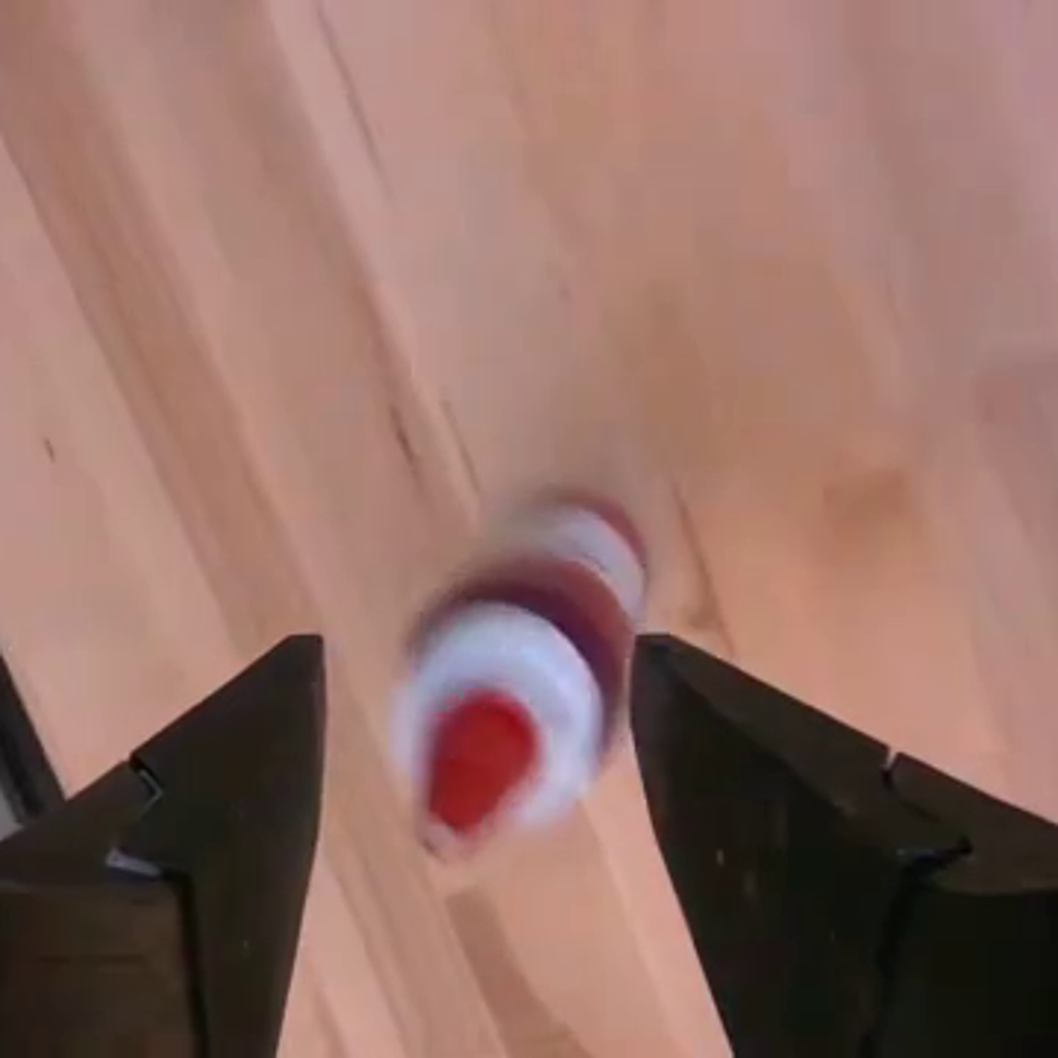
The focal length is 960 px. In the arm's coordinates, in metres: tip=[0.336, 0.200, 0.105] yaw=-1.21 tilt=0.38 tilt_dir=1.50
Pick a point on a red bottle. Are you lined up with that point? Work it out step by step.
Red bottle: pixel (512, 692)
Going straight down, the gripper lands at: (535, 637)
Error right in the picture ≈ -0.002 m
Error up in the picture ≈ -0.007 m
Picture right, in the arm's axes = (cos(yaw), sin(yaw)) = (cos(-1.21), sin(-1.21)) = (0.353, -0.936)
Picture up, in the arm's axes = (-sin(yaw), cos(yaw)) = (0.936, 0.353)
Move = error right × picture right + error up × picture up = -0.002 × (0.353, -0.936) + (-0.007) × (0.936, 0.353) = (-0.007, -0.001) m
Goal = tip + move = (0.336, 0.200) + (-0.007, -0.001) = (0.329, 0.199) m
Distance to move = √((-0.007)² + (-0.001)²) = 0.007 m
Lined up (within 0.02 m)? 0.007 < 0.02, so yes
